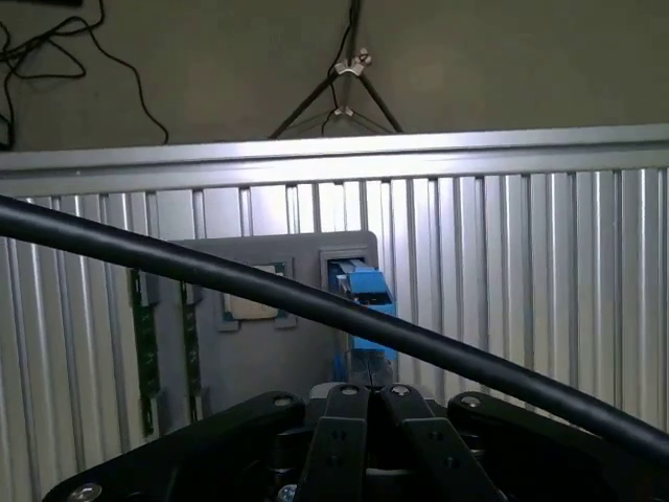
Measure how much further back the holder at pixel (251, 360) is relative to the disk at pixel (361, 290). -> By about 6 in.
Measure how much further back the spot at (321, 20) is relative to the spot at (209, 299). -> By about 33 in.
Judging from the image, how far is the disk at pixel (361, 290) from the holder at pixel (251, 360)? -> It's about 8 in.
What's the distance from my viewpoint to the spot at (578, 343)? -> It's about 14 in away.
